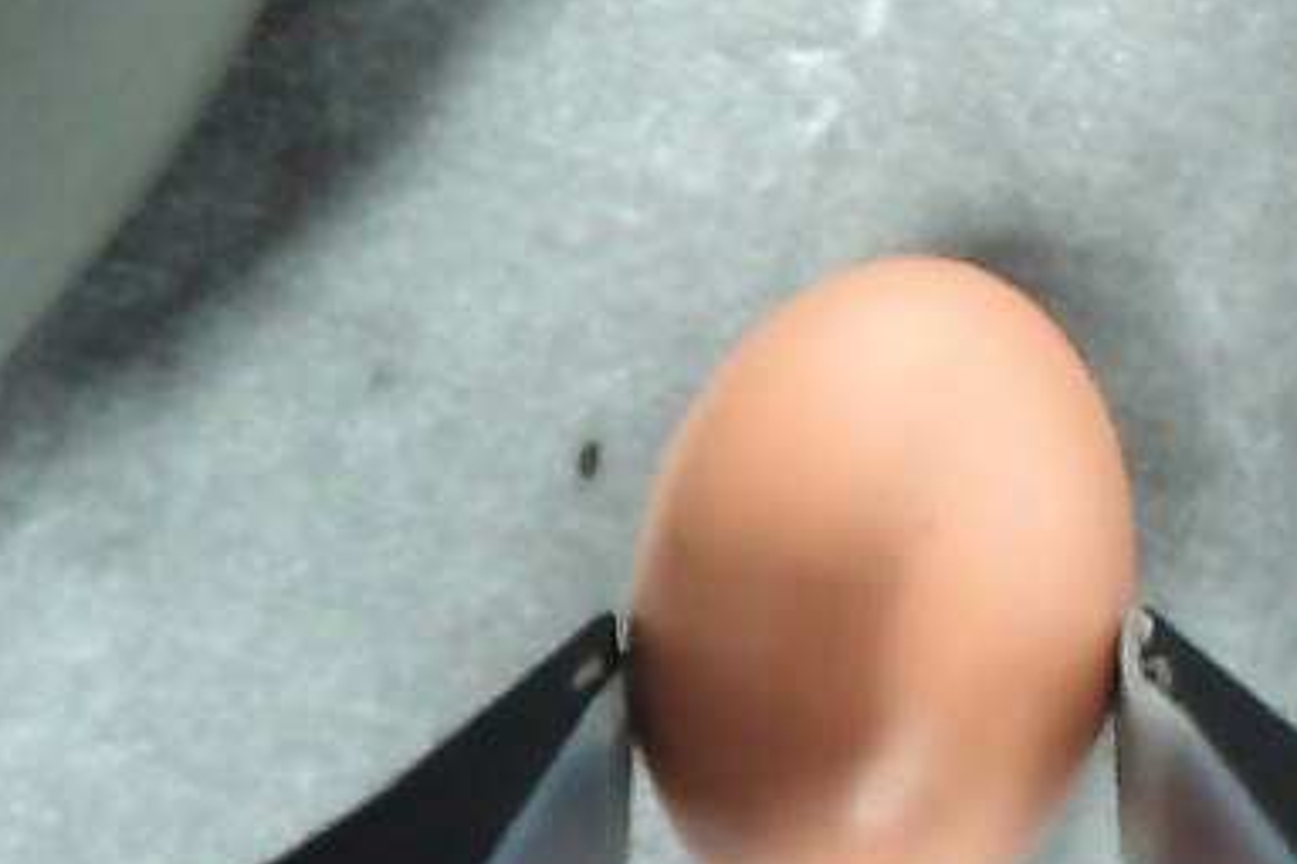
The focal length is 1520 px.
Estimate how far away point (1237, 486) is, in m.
0.157
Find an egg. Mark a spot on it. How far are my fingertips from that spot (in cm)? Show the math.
Where the fingertips would meet: at (875, 655), depth ~ 13.4 cm
Egg: at (885, 577), depth ~ 11.4 cm
Forward = object depth - fingertip depth = 11.4 - 13.4 = -2.0 cm
Right of the fingertips ~ 0.1 cm
Down from the fingertips ~ -1.0 cm
Distance = sqrt(forward**2 + right**2 + down**2) = sqrt((-2.0)**2 + 0.1**2 + (-1.0)**2) = 2.2 cm
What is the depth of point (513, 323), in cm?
16.4
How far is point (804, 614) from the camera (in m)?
0.114
